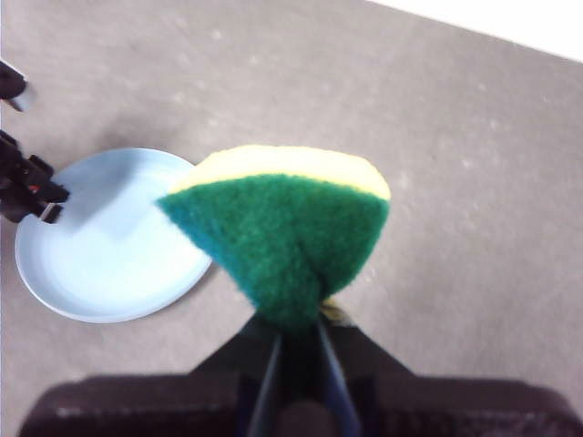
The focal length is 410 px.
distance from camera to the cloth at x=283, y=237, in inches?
I'd estimate 3.9 in.
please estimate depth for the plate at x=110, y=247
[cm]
It's roughly 43.1 cm from the lens.
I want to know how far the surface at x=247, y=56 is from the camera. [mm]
The surface at x=247, y=56 sits about 604 mm away.
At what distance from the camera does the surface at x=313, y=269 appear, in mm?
About 105 mm from the camera.
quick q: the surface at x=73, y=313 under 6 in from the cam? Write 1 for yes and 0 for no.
0
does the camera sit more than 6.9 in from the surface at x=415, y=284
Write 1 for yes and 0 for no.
1
